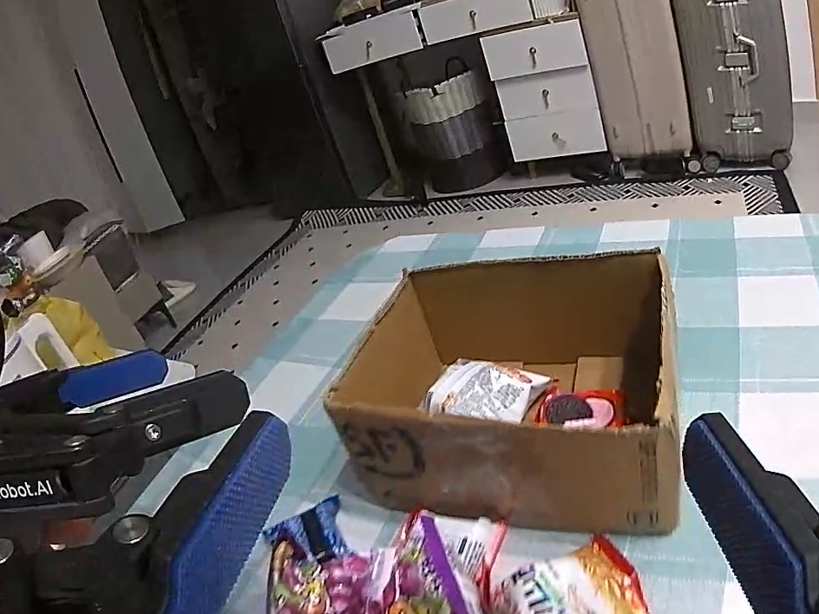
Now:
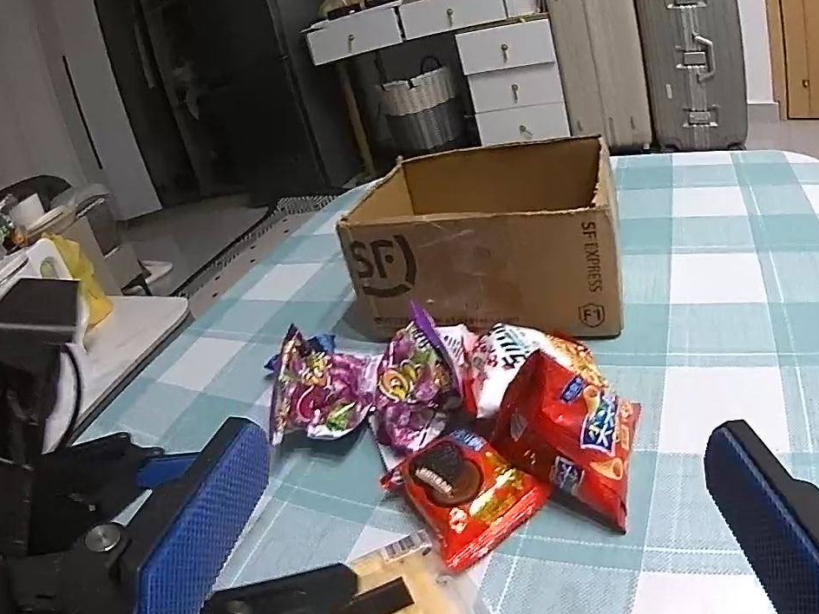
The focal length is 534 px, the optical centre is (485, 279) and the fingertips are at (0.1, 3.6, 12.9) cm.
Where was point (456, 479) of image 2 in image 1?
out of view
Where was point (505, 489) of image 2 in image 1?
out of view
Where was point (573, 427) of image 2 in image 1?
out of view
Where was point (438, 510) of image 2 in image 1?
out of view
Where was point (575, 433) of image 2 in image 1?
out of view
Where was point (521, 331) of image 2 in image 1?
[554, 569]
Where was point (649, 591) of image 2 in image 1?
out of view
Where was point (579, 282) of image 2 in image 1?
[630, 493]
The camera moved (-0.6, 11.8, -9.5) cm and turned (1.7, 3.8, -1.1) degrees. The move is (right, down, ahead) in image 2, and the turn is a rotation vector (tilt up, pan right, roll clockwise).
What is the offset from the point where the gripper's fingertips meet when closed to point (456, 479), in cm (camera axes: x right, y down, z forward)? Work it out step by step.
In image 1: out of view, so can't triangulate
Estimated depth: about 26.1 cm
Right of the camera: about -1.5 cm
Down from the camera: about 10.3 cm
From the fingertips = (right, down, depth) - fingertips = (-1.5, 10.3, 26.1) - (0.1, 3.6, 12.9) = (-1.6, 6.7, 13.2) cm
Between the fingers? no
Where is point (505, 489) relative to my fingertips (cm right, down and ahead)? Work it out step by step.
In image 1: out of view, so can't triangulate
Estimated depth: about 25.6 cm
Right of the camera: about 1.0 cm
Down from the camera: about 10.7 cm
From the fingertips = (right, down, depth) - fingertips = (1.0, 10.7, 25.6) - (0.1, 3.6, 12.9) = (0.9, 7.1, 12.7) cm
Between the fingers? no
